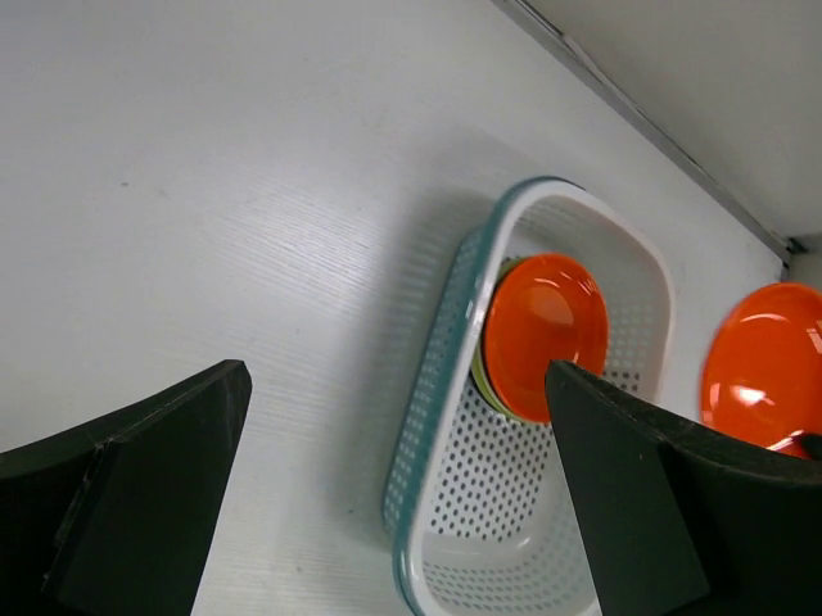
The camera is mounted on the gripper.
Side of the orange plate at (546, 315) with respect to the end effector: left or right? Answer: right
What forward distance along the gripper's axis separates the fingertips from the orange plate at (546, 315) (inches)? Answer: 8.1 in
